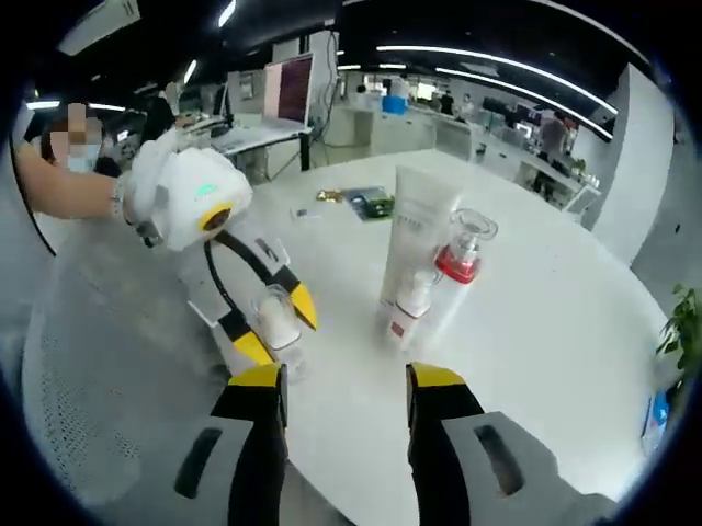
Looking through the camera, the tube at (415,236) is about 20 cm away.
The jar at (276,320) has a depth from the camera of 15 cm.
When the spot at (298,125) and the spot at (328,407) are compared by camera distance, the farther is the spot at (298,125).
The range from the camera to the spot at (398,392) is 22 cm.
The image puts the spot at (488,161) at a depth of 182 cm.
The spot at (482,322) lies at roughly 28 cm from the camera.
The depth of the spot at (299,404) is 20 cm.
